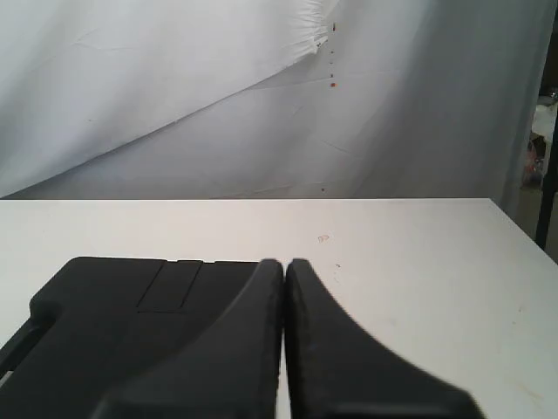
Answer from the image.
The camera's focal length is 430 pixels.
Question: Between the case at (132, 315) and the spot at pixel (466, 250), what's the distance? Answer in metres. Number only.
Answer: 0.411

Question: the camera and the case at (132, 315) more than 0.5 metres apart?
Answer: no

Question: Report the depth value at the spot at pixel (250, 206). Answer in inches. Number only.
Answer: 27.0

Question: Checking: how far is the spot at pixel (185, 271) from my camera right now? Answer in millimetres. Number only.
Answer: 417

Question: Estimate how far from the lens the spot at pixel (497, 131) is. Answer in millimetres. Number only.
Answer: 902

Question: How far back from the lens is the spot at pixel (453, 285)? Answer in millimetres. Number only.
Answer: 487

